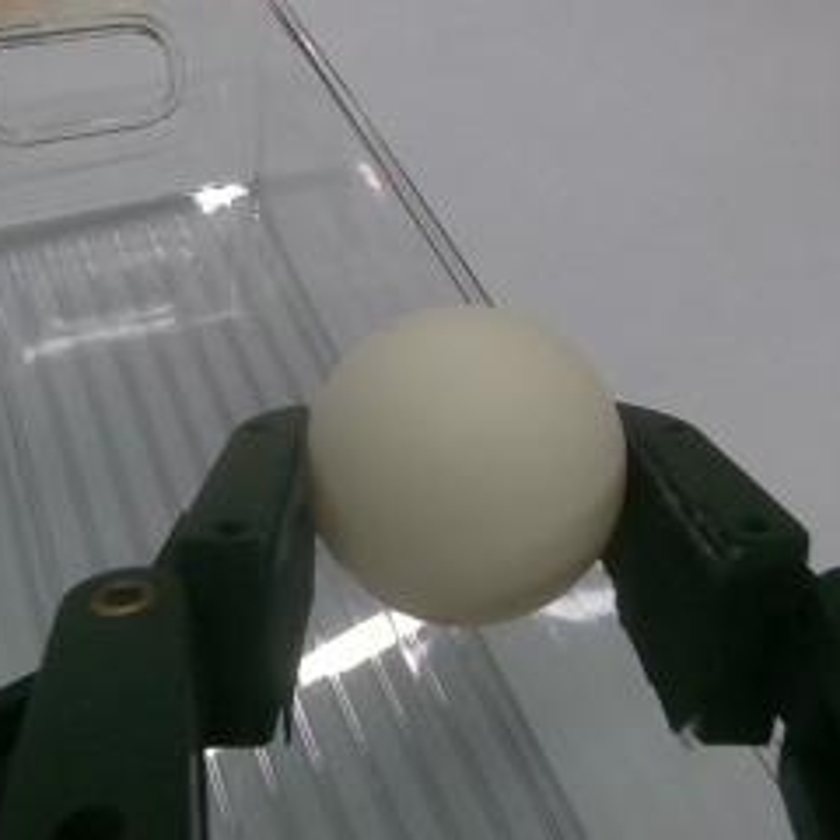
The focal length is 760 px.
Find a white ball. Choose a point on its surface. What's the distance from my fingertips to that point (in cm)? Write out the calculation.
Where the fingertips would meet: pixel (450, 471), depth: about 11.4 cm
White ball: pixel (463, 428), depth: about 6.8 cm
Forward = object depth - fingertip depth = 6.8 - 11.4 = -4.6 cm
Right of the fingertips: about -0.3 cm
Down from the fingertips: about -0.7 cm
Straight-line distance = sqrt(forward^2 + right^2 + down^2) = sqrt((-4.6)^2 + (-0.3)^2 + (-0.7)^2) = 4.7 cm
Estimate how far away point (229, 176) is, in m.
0.254
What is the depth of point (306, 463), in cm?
9.2
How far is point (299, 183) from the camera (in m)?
0.259
